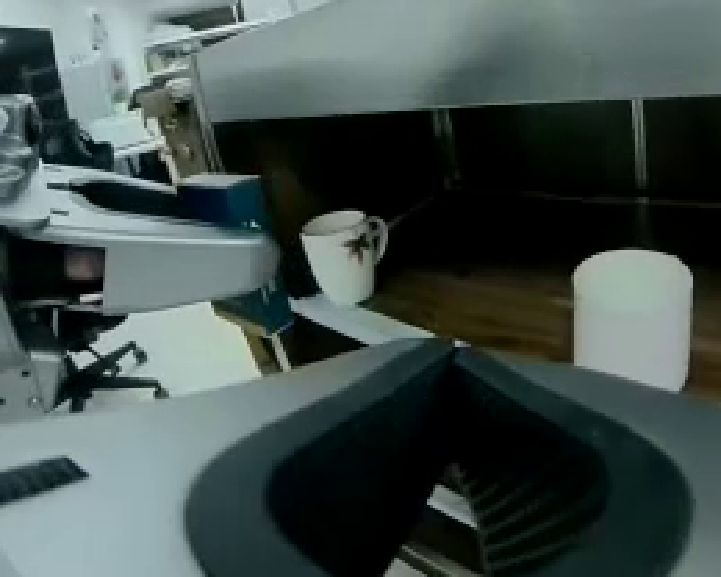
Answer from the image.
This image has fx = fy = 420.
Q1. Pixel (464,54) or the white cup @ (633,317): which one is nearer the camera?
A1. Pixel (464,54).

Q2. Relative to the camera, is pixel (162,29) farther off than pixel (359,95)?
A2. Yes.

Q3. nearer the camera? pixel (675,303) or pixel (453,370)
A3. Pixel (453,370).

Q4. How far is pixel (409,12) from me, looking through this camera? Report lengths in cm.
A4. Approx. 19 cm.

Q5. Pixel (569,23): less than 6 cm from camera?
A5. No.

